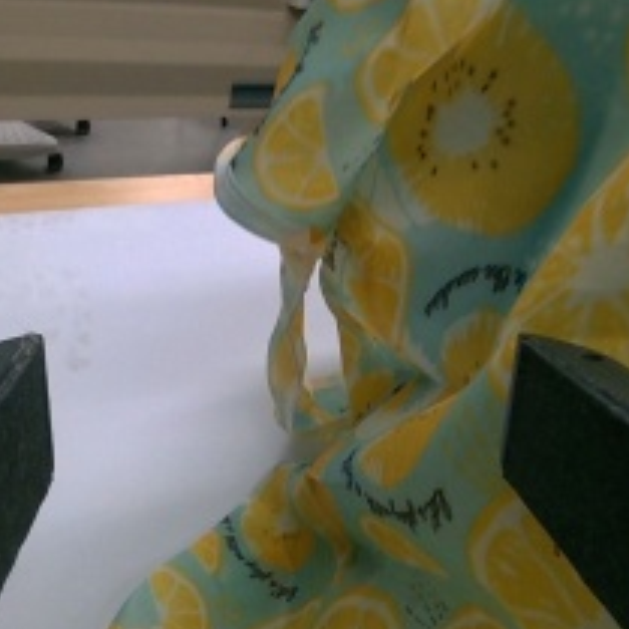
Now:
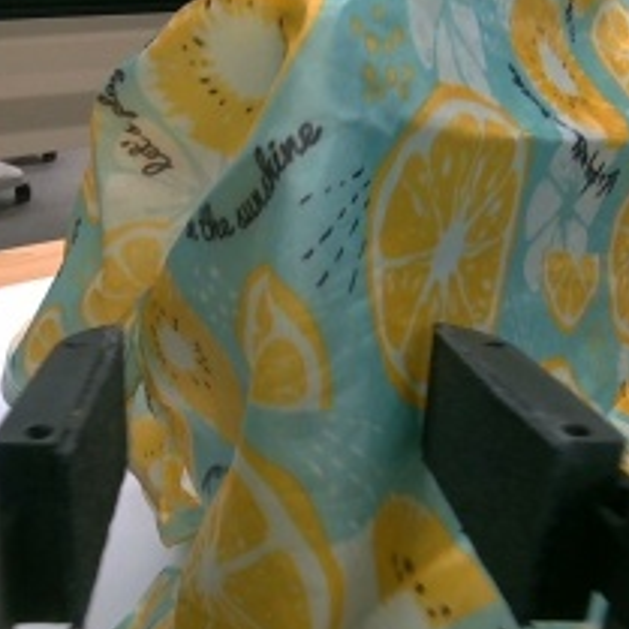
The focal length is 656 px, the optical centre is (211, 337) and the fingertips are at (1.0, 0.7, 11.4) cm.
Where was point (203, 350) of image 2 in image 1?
[516, 111]
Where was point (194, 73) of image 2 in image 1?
out of view
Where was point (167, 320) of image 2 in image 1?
[473, 81]
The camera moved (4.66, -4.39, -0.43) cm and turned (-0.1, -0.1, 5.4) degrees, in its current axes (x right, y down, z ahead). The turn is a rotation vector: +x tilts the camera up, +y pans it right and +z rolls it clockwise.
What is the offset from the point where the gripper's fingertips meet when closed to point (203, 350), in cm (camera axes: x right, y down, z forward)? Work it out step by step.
Match in image 1: (516, 111)
Lens distortion: small
With the camera's turn undone = (516, 111) rotated by (0.1, 0.1, -5.4) degrees = (495, 82)
Shift in x = 495 - 203 = 292 px
Pixels from centre = 495 - 211 = 284 px
Depth = (focal length * move right - pixels from centre * move ahead) / shift = (656 * 4.66 - 284 * (-0.43)) / 292 = (3056.96 - (-122.12)) / 292 = 3179.08 / 292 = 10.9 cm
Right of the camera = (x - centre x) * depth / focal length = (203 - 211) * 10.9 / 656 = -0.1 cm
Down from the camera = (y - centre y) * depth / focal length = (350 - 337) * 10.9 / 656 = 0.2 cm
From the fingertips = (right, down, depth) - fingertips = (-0.1, 0.2, 10.9) - (1.0, 0.7, 11.4) = (-1.1, -0.5, -0.5) cm
Between the fingers? yes
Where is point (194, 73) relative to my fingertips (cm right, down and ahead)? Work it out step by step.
Match in image 1: out of view, so can't triangulate
Depth ~ 9.7 cm
Right of the camera = (x - centre x) * depth / focal length = (194 - 211) * 9.7 / 656 = -0.3 cm
Down from the camera = (y - centre y) * depth / focal length = (73 - 337) * 9.7 / 656 = -3.9 cm
From the fingertips = (right, down, depth) - fingertips = (-0.3, -3.9, 9.7) - (1.0, 0.7, 11.4) = (-1.3, -4.6, -1.7) cm
Between the fingers? no
